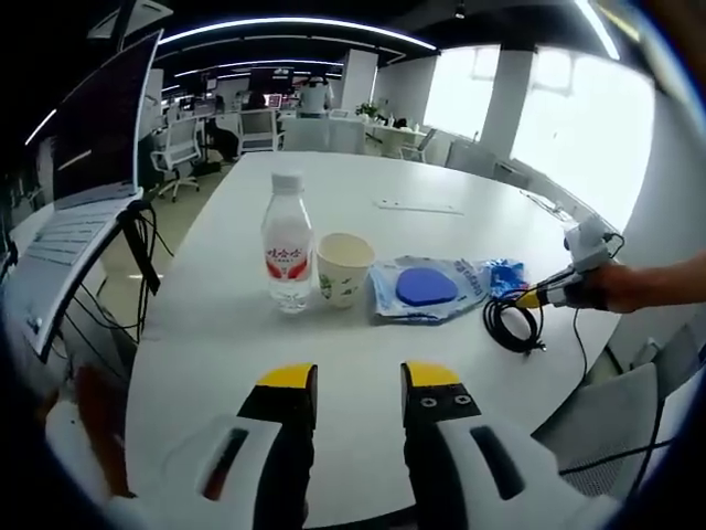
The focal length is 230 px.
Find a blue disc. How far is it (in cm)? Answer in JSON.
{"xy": [423, 286], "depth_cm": 35.5}
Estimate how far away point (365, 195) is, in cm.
64.0
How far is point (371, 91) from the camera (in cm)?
488.7
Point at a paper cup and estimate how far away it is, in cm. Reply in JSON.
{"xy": [344, 254], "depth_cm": 31.0}
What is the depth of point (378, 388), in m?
0.23
